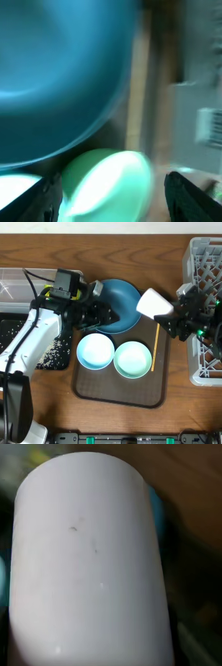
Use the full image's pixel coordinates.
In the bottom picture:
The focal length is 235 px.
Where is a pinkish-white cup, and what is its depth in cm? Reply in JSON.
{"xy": [86, 555], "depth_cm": 7.9}
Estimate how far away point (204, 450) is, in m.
0.367
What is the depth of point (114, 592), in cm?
7.5
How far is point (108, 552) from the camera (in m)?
0.080
